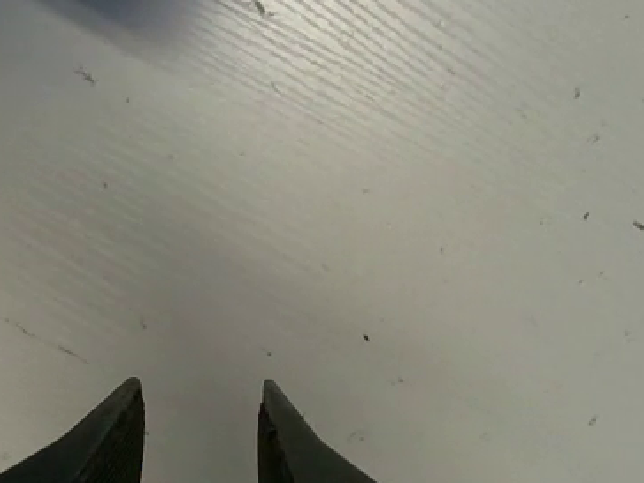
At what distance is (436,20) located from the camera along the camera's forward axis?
24.1 cm

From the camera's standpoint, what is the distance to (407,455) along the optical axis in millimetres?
264

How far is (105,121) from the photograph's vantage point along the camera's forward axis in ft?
0.767

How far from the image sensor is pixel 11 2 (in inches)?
8.86

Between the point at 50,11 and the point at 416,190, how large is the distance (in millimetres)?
136

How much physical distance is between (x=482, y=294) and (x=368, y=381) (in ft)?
0.167

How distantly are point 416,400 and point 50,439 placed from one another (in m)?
0.140

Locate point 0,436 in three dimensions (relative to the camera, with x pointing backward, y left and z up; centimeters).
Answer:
(-24.7, 12.3, -7.4)

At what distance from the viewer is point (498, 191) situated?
25.1 centimetres

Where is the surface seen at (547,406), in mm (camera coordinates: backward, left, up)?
(-266, -84, -62)

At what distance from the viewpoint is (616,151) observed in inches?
9.97

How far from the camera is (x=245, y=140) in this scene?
240 millimetres

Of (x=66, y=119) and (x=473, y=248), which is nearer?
(x=66, y=119)

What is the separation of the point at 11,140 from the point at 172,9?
70 millimetres

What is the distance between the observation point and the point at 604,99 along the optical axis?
0.820 feet

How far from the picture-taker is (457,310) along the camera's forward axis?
25.7 centimetres

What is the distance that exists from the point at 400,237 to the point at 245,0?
0.311 feet

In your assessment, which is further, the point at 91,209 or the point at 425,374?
the point at 425,374

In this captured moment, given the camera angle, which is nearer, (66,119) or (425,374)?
(66,119)

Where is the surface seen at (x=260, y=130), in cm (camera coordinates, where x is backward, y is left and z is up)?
(-24.0, 2.1, 3.7)

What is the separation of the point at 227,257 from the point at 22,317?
0.259 feet
